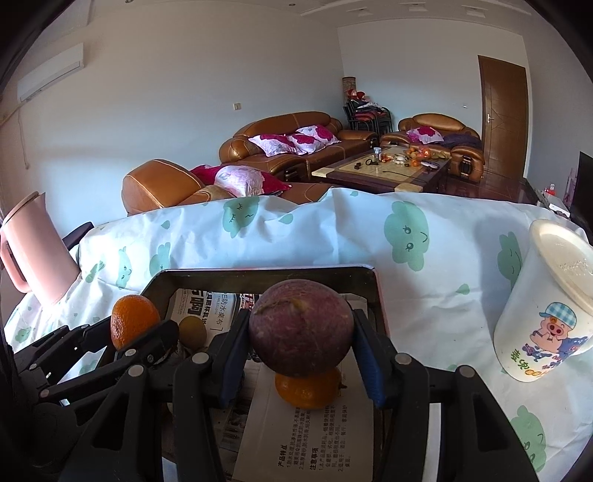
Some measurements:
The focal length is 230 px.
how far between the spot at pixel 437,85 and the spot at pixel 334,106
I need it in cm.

It comes to 196.0 cm.

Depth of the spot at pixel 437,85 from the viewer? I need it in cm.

Roughly 245.2 cm from the viewpoint.

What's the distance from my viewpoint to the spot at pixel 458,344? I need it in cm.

That's 13.6 cm.

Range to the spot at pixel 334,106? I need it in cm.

Somewhere near 347.3 cm.

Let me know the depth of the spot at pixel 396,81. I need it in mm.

2871 mm.

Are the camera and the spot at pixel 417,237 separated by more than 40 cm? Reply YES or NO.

NO.

